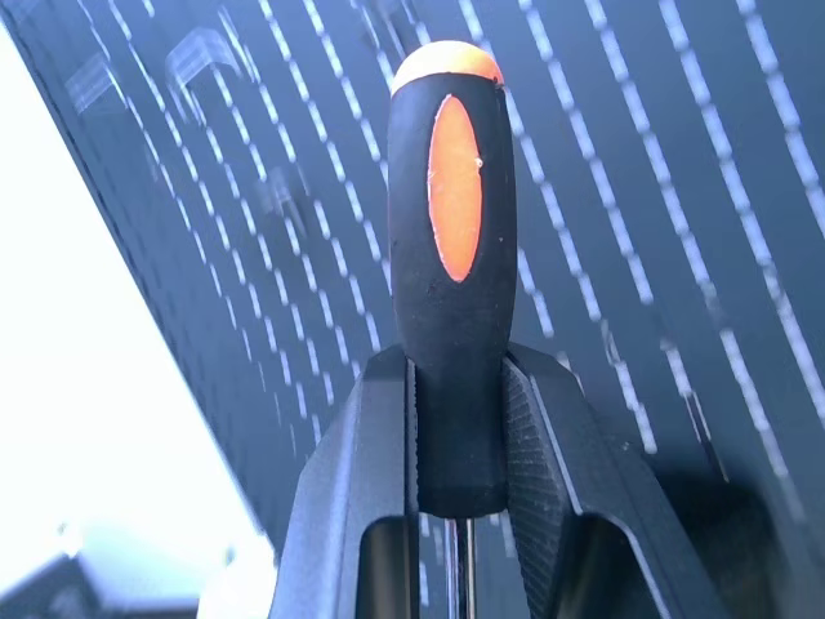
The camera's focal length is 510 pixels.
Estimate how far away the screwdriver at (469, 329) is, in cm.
8.4
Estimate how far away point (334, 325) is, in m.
0.227
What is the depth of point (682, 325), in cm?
17.3
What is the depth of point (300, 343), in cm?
23.8
